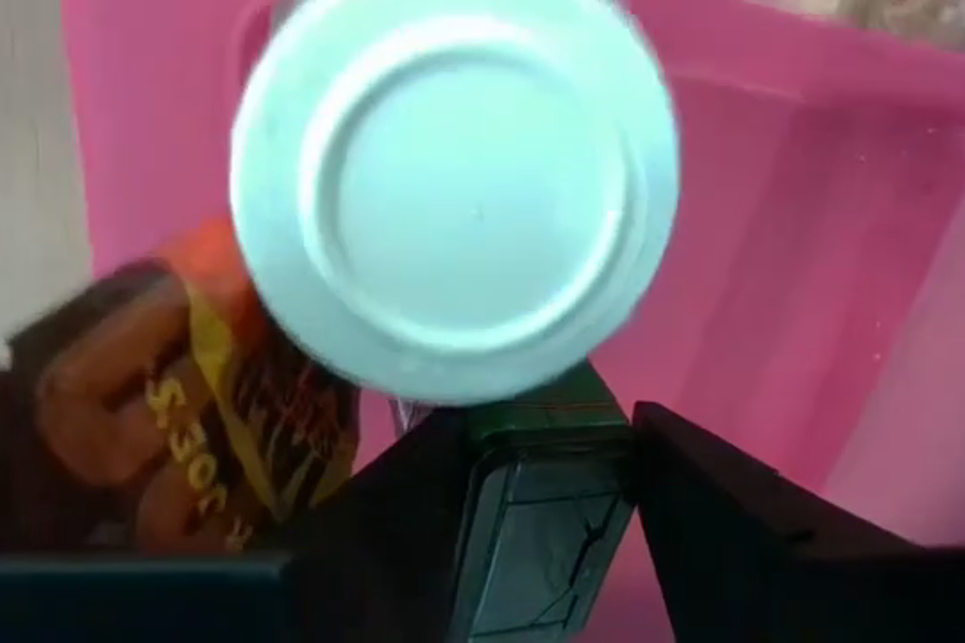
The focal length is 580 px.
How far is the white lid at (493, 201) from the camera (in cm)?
5.6
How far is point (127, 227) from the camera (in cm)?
15.0
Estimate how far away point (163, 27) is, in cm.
13.4
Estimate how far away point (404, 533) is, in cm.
6.6
